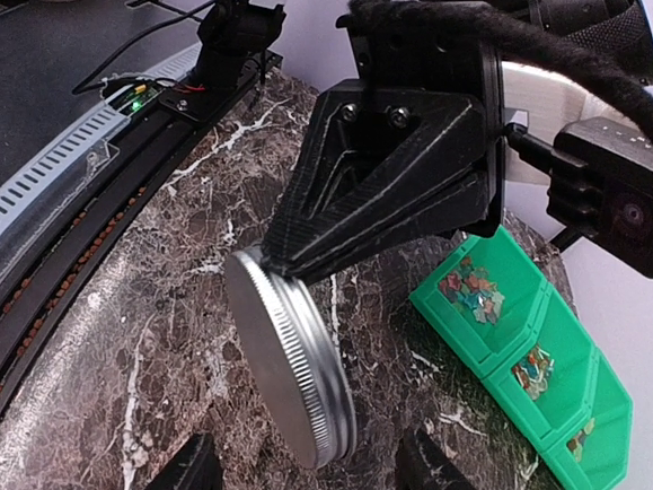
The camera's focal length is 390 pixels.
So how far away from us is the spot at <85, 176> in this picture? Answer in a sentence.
From the lens, the spot at <85, 176> is about 310 mm away.
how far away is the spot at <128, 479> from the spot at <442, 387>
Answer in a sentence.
A string stretched from the spot at <442, 387> to the spot at <128, 479> would measure 305 mm.
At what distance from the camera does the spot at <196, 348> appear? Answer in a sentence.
In this image, the depth of the spot at <196, 348> is roughly 279 mm.
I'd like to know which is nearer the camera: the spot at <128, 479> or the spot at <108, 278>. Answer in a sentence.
Looking at the spot at <128, 479> and the spot at <108, 278>, the camera sits closer to the spot at <128, 479>.
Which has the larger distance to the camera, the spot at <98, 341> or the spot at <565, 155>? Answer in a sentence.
For the spot at <98, 341> versus the spot at <565, 155>, the deeper object is the spot at <98, 341>.
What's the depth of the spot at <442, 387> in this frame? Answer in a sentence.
The spot at <442, 387> has a depth from the camera of 372 mm.
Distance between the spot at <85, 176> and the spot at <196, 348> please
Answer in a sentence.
The 3D distance between the spot at <85, 176> and the spot at <196, 348> comes to 194 mm.
